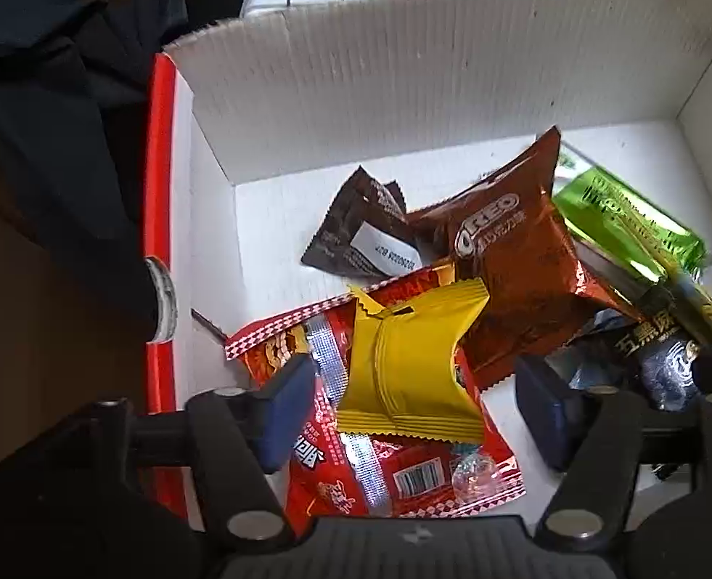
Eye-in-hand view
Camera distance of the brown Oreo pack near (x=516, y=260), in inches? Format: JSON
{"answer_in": 8.1}
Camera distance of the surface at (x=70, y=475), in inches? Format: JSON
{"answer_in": 2.8}
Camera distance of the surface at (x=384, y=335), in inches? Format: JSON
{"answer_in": 7.2}
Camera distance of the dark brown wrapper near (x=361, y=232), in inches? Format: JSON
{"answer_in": 9.6}
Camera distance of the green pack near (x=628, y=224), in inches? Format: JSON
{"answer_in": 9.5}
